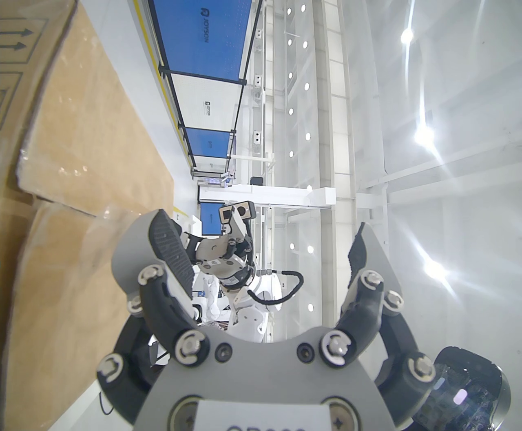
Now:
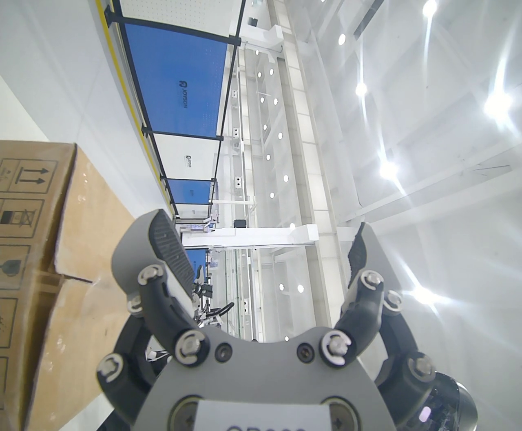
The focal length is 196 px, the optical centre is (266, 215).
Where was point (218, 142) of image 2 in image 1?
[241, 87]
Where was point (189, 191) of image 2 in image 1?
[207, 143]
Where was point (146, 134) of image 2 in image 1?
[163, 75]
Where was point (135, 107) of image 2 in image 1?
[150, 41]
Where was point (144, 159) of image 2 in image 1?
[161, 103]
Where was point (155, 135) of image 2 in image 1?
[173, 76]
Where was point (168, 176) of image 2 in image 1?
[186, 124]
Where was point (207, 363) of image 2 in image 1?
on the gripper
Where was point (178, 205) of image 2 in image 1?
[196, 157]
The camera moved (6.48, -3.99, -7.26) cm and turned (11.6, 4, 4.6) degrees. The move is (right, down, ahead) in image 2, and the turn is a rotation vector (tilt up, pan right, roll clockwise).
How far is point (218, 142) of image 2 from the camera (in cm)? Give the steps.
Match in image 1: (241, 87)
Lens distortion: small
Corrected for the turn = (241, 87) rotated by (-11.6, -4, -4.6) degrees = (222, 139)
Shift in x = 222 − 218 = 4 px, too small to triangulate
Estimated depth ≈ 317.6 cm
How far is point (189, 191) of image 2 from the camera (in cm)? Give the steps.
Match in image 1: (207, 143)
Lens distortion: small
Corrected for the turn = (207, 143) rotated by (-11.6, -4, -4.6) degrees = (191, 190)
Shift in x = 191 − 189 = 2 px, too small to triangulate
Estimated depth ≈ 460.2 cm
